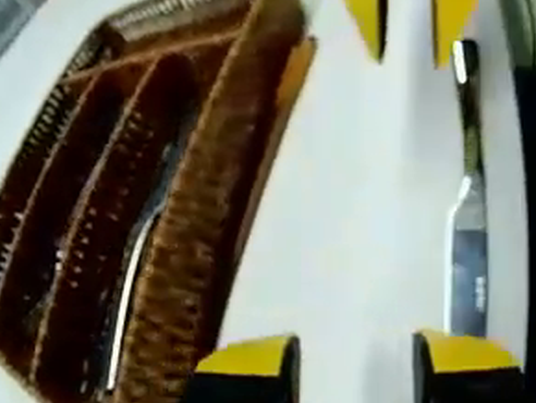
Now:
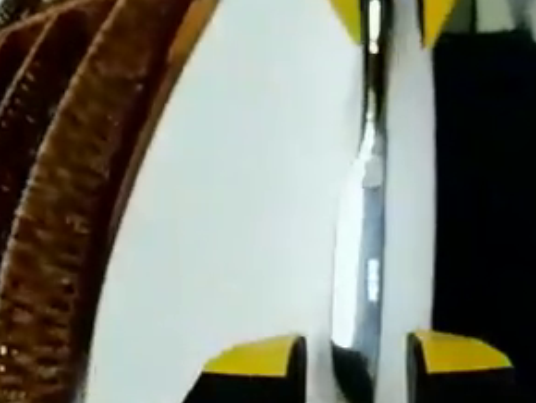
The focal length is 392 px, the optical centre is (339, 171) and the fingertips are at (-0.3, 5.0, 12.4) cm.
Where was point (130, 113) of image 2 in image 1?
[245, 151]
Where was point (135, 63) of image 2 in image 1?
[246, 106]
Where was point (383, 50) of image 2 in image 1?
[471, 94]
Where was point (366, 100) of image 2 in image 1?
[465, 145]
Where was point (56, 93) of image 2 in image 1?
[168, 132]
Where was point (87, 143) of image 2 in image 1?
[210, 178]
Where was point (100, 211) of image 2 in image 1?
[224, 241]
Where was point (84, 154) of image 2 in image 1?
[208, 188]
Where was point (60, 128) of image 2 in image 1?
[190, 165]
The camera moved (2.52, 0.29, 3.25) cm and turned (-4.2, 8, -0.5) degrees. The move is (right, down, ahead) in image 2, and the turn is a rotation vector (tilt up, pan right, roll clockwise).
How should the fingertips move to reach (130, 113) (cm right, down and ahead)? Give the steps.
Match in image 1: (245, 151)
Lens distortion: too large to triangulate
Estimated depth ≈ 18.9 cm
Right of the camera ≈ -11.4 cm
Down from the camera ≈ -3.1 cm
From the fingertips = (right, down, depth) - fingertips = (-11.4, -3.1, 18.9) - (-0.3, 5.0, 12.4) = (-11.1, -8.1, 6.5) cm
Between the fingers? no
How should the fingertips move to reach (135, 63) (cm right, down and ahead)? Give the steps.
Match in image 1: (246, 106)
Lens distortion: too large to triangulate
Estimated depth ≈ 19.1 cm
Right of the camera ≈ -11.4 cm
Down from the camera ≈ -6.0 cm
From the fingertips = (right, down, depth) - fingertips = (-11.4, -6.0, 19.1) - (-0.3, 5.0, 12.4) = (-11.1, -11.0, 6.7) cm
Between the fingers? no
